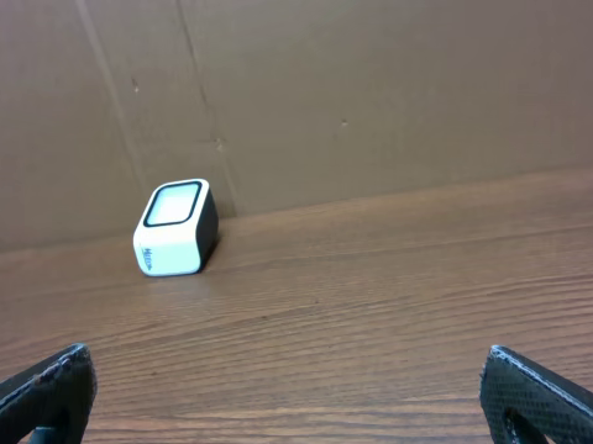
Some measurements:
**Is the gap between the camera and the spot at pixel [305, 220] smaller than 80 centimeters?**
Yep

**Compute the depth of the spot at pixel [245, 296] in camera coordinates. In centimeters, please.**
45.0 centimeters

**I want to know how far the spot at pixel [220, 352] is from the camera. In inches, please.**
14.8 inches

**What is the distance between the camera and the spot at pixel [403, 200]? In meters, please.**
0.591 meters

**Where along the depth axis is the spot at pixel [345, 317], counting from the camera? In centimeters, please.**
38.6 centimeters

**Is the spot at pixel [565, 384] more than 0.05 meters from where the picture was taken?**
Yep

